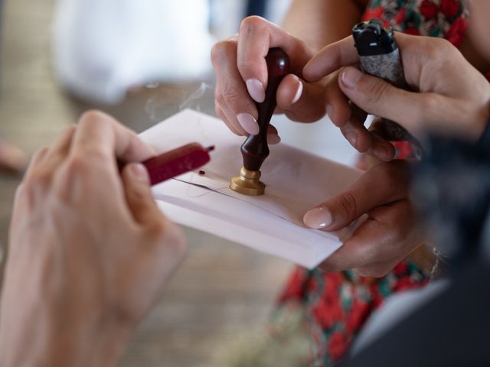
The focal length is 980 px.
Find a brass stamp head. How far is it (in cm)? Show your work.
Location: (248, 183)
Opposite edges: (231, 179), (265, 186)
Size in pixels = √((265 - 231)² + (186 - 179)²) = 35 px
Real size ≈ 2.3 cm
Distance from the camera = focal length · real size / size in pixels = 980 · 2.3 / 35 = 64.4 cm
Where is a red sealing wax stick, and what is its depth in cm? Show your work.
Location: (177, 162)
Opposite edges: (148, 173), (213, 148)
Size in pixels = √((213 - 148)² + (173 - 148)²) = 70 px
Real size ≈ 4.0 cm
Distance from the camera = focal length · real size / size in pixels = 980 · 4.0 / 70 = 56.0 cm
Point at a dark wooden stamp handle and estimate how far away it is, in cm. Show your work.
Location: (265, 112)
Opposite edges: (249, 170), (280, 49)
Size in pixels = √((280 - 249)² + (170 - 49)²) = 125 px
Real size ≈ 8.3 cm
Distance from the camera = focal length · real size / size in pixels = 980 · 8.3 / 125 = 65.1 cm
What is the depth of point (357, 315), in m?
0.837
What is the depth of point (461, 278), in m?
0.416
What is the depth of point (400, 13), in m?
0.747
